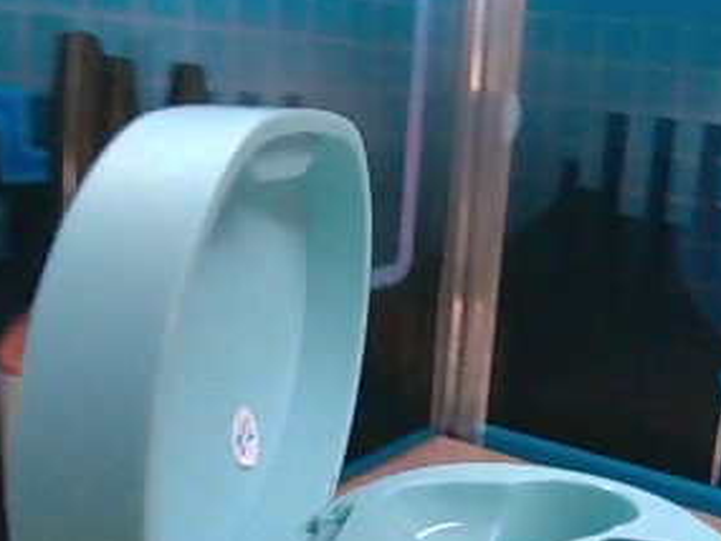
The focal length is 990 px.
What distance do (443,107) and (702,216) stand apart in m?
0.243

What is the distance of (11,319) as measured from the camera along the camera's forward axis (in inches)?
22.45

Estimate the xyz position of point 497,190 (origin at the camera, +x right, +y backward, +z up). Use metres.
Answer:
(0.125, -0.895, 0.072)

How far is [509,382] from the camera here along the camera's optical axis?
92.7 cm

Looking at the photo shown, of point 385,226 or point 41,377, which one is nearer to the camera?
point 41,377

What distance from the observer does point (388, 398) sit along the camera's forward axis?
2.896 feet

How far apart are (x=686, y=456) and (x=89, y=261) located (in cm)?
84.2

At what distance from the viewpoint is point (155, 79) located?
0.624 meters

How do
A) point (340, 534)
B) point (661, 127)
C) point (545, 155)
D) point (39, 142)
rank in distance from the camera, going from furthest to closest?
1. point (545, 155)
2. point (661, 127)
3. point (39, 142)
4. point (340, 534)

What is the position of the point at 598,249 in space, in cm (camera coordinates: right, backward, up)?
(21.0, -85.3, 1.9)

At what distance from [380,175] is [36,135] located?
31.5cm

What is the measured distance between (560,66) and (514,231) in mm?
152

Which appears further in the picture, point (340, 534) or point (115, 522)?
point (340, 534)

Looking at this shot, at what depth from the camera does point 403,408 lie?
904mm

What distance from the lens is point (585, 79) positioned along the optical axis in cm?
83.9

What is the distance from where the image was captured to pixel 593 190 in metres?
0.848

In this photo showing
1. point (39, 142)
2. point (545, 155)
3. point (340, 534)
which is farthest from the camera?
point (545, 155)

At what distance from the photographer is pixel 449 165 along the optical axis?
2.923 feet

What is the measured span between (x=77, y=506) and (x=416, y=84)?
2.625ft

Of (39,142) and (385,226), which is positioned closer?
(39,142)

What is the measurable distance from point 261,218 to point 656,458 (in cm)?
82.4

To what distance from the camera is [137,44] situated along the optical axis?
610 mm

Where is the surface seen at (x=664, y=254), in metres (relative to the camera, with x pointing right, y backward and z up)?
(0.258, -0.816, 0.015)
